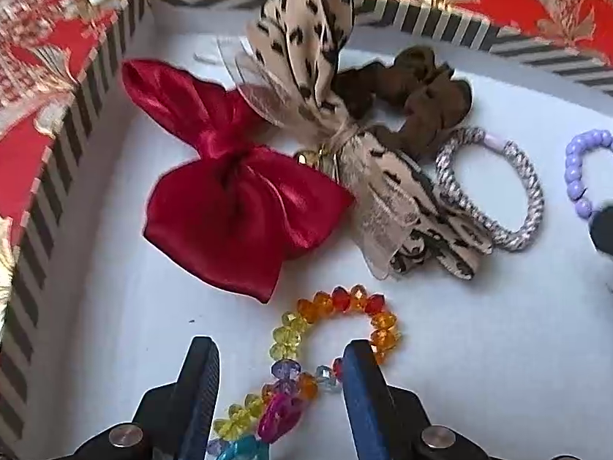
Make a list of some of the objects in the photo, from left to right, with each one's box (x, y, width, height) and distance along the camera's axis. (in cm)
1. red satin bow: [121, 60, 232, 243], 14.7 cm
2. brown scrunchie: [332, 45, 140, 115], 17.9 cm
3. gray braided hair tie: [435, 127, 109, 125], 18.3 cm

